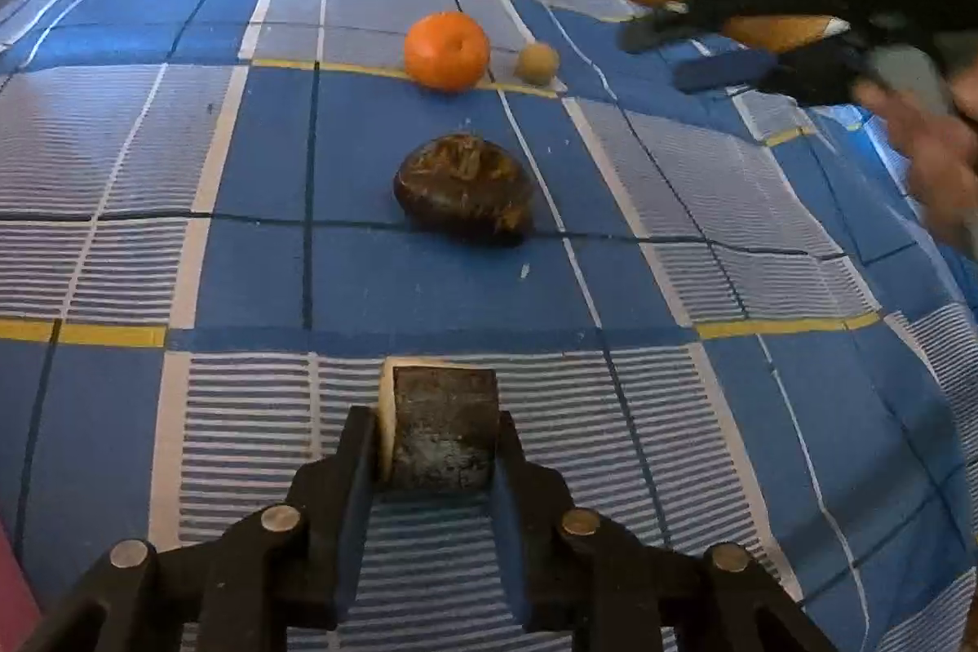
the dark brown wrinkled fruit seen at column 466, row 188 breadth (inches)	2
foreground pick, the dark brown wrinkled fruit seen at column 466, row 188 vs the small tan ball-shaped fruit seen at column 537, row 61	dark brown wrinkled fruit
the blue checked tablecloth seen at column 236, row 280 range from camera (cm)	15
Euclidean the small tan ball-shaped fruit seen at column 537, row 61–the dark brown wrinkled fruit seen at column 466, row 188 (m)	0.14
